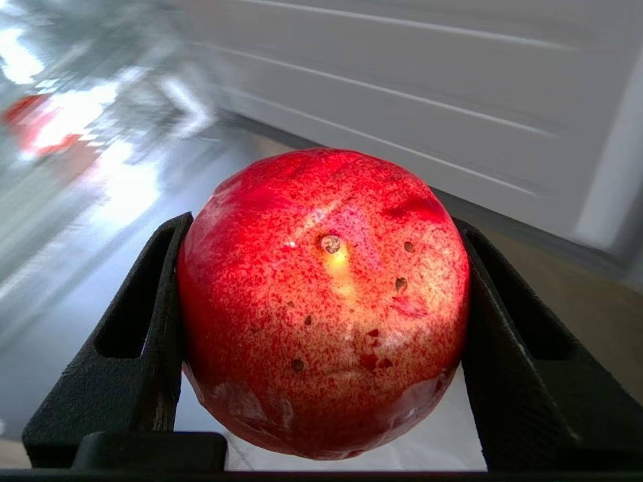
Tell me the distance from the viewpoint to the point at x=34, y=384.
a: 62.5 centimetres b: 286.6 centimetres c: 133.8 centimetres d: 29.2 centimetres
a
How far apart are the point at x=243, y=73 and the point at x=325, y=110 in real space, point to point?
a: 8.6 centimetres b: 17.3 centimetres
a
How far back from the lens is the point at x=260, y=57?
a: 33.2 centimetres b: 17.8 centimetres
a
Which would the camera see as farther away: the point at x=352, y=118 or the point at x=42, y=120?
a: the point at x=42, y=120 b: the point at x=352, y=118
a
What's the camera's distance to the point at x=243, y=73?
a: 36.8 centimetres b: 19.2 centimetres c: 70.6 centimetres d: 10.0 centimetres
a
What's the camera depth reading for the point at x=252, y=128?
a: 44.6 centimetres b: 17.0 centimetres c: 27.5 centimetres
a
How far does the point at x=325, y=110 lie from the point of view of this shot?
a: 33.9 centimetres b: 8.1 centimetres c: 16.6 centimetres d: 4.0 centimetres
a
